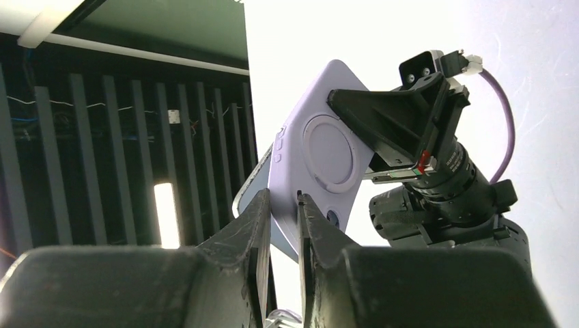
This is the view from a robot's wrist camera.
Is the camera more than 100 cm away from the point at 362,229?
no
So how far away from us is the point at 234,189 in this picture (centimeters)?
232 cm
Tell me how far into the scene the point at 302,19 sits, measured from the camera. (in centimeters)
78 cm
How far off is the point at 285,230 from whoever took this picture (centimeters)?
15 cm
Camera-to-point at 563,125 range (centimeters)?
50 cm
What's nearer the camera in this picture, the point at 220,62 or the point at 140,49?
the point at 140,49
